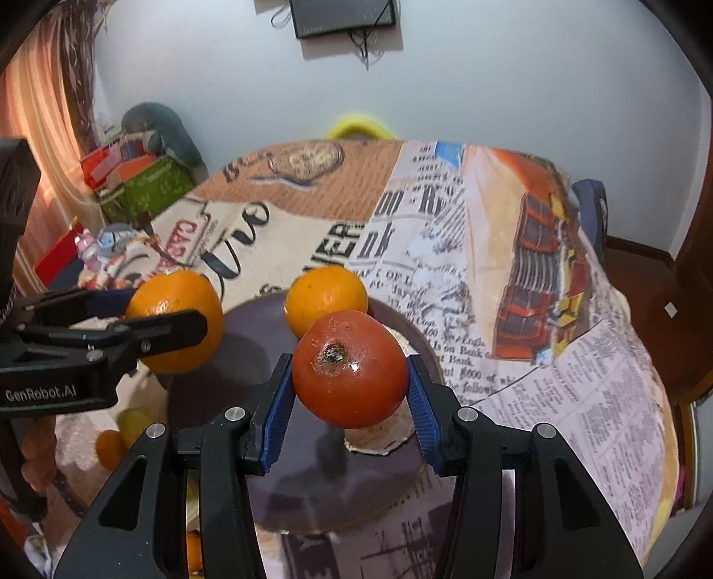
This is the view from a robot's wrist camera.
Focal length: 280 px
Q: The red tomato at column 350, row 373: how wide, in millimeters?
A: 47 millimeters
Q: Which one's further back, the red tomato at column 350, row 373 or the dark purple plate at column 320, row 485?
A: The dark purple plate
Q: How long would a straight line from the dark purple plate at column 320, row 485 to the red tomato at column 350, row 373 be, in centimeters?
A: 9.6 centimeters
